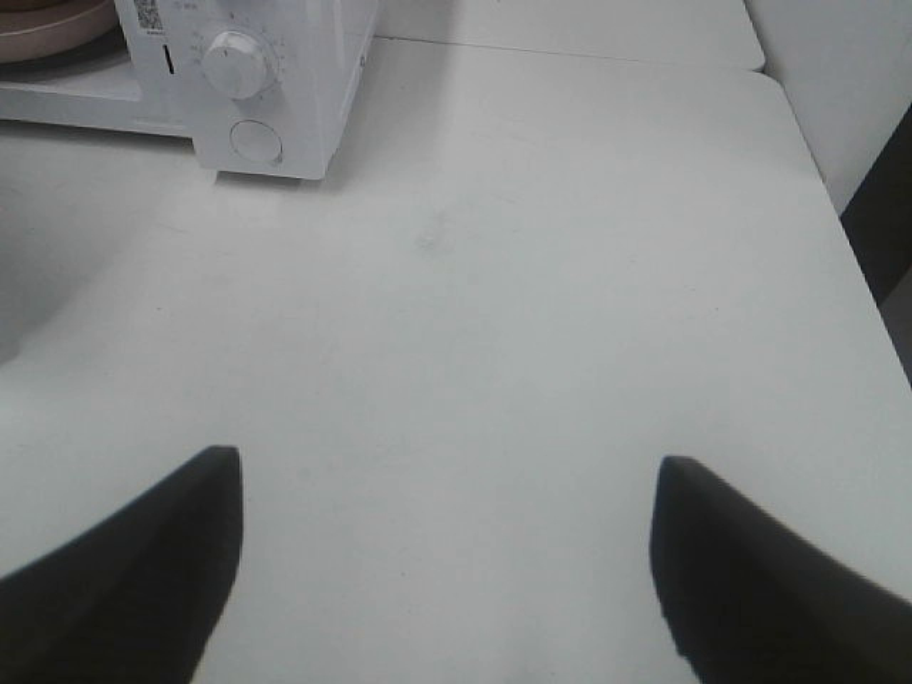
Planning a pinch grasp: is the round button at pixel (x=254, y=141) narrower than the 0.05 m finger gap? Yes
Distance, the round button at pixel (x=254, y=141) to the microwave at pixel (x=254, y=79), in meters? I'd say 0.061 m.
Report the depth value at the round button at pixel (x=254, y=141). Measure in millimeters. The camera is 499 mm from the round button at pixel (x=254, y=141).
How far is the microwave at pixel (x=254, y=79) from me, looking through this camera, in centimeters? It's 44.5 cm away.
